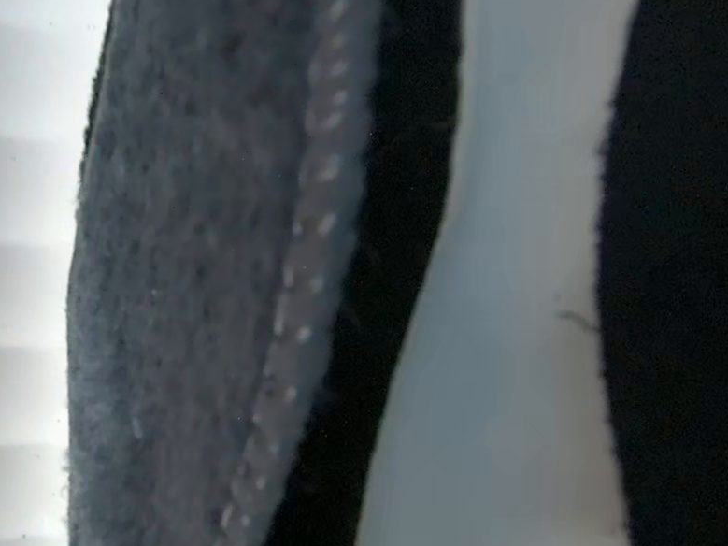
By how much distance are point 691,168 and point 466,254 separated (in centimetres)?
2.6

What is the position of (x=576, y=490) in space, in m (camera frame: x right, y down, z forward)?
(0.026, 0.027, 0.090)

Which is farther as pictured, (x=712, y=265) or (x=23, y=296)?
(x=23, y=296)

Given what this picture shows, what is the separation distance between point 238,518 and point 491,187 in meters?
0.053

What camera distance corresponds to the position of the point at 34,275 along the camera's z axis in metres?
0.132

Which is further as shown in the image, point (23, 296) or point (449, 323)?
point (23, 296)

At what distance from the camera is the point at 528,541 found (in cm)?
9.2

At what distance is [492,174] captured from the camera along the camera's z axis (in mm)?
94

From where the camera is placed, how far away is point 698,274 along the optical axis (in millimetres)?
78

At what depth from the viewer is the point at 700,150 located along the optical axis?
7.8 cm

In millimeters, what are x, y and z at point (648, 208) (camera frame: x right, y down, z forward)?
(28, -5, 80)

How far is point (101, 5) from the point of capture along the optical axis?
0.428 ft

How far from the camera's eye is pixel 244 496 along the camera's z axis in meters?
0.079

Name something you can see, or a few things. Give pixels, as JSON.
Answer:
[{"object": "grey insole", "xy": [188, 252]}]

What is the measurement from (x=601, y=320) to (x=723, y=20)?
29 mm

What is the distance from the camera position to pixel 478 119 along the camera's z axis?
0.095 m
